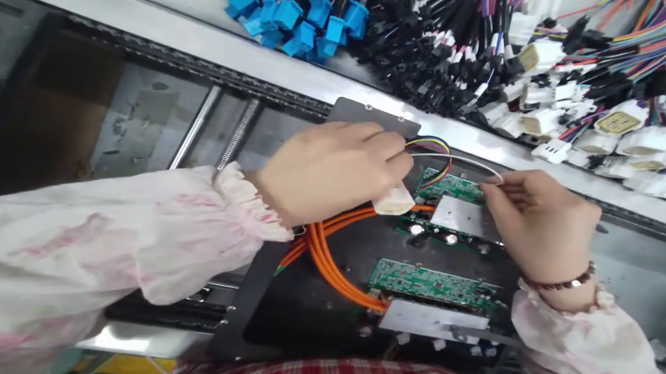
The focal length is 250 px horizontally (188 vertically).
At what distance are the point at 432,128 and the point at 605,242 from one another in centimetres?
45.6

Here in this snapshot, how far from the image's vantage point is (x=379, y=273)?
24.8cm

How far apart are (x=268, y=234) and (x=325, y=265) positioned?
9.2 centimetres

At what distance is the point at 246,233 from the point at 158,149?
27.4 cm

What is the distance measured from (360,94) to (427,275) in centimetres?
25.6

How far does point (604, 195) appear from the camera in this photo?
253mm

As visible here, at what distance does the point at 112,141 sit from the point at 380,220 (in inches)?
13.75

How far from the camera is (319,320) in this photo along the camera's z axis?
0.23 metres

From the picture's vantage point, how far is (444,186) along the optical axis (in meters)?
0.25

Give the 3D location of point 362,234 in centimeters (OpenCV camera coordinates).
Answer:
(3.0, 6.4, 24.6)

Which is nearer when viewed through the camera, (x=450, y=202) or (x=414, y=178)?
(x=450, y=202)

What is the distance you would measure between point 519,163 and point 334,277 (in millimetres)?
253

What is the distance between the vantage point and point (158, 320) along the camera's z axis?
252 millimetres

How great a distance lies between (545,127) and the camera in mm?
207

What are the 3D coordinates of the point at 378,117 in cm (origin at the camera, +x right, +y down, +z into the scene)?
(3.8, -7.4, 20.3)

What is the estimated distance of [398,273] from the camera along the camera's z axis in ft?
0.82

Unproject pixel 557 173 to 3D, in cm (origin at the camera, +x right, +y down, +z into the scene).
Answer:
(25.9, -2.2, 25.3)

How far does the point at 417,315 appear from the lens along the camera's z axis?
0.22 m

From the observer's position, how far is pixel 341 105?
0.20 metres
